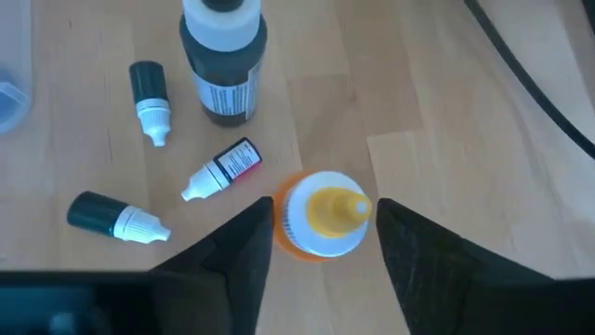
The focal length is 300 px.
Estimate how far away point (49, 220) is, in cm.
16.1
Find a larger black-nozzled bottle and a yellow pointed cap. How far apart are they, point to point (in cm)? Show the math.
Larger black-nozzled bottle: at (221, 23), depth ≈ 10.2 cm
Yellow pointed cap: at (339, 207), depth ≈ 8.8 cm
Difference in the image plane ≈ 7.2 cm
Depth difference = 10.2 - 8.8 = 1.4 cm
Straight-line distance = √(difference in the image plane² + depth difference²) = √(7.2² + 1.4²) = 7.3 cm
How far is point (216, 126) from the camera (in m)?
0.188
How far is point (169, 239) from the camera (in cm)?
17.0
